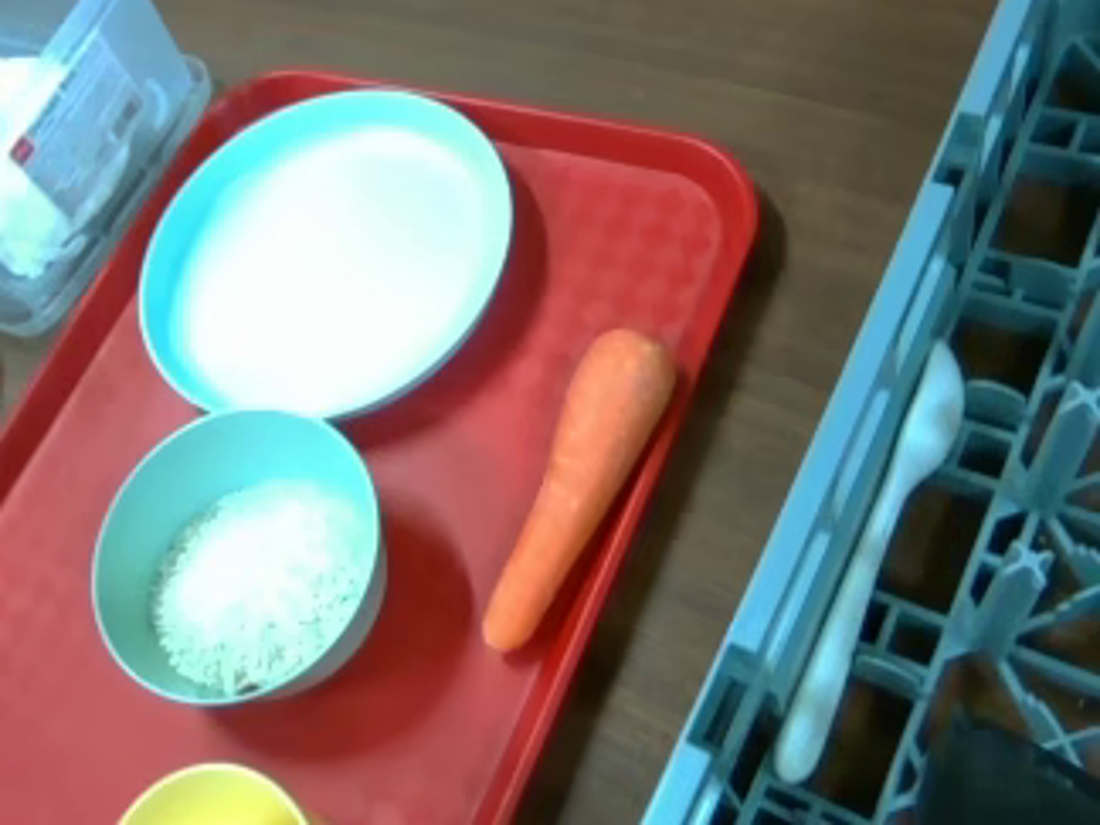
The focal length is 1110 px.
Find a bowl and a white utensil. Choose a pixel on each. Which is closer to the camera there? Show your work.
Bowl: pixel (239, 449), depth ≈ 45.6 cm
White utensil: pixel (938, 398), depth ≈ 36.6 cm
Compare the depths: 36.6 < 45.6
Closer to the camera: white utensil
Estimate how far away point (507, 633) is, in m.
0.399
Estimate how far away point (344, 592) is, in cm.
42.5
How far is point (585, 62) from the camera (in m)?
0.542
